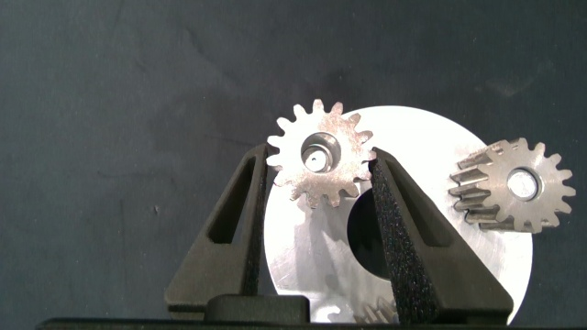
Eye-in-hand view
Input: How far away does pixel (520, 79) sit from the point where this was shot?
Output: The depth is 0.177 m.
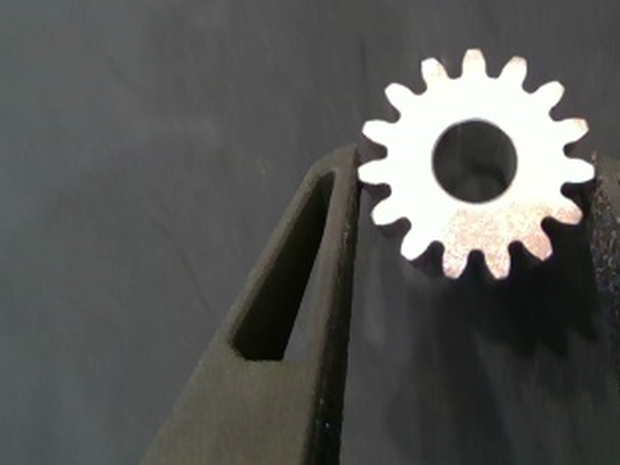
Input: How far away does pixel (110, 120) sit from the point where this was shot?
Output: The depth is 0.176 m.
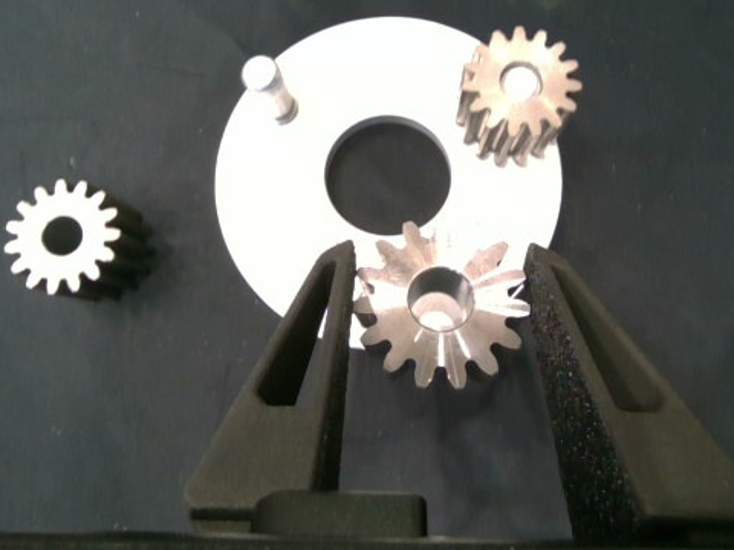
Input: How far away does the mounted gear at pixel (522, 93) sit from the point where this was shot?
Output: The depth is 0.167 m.
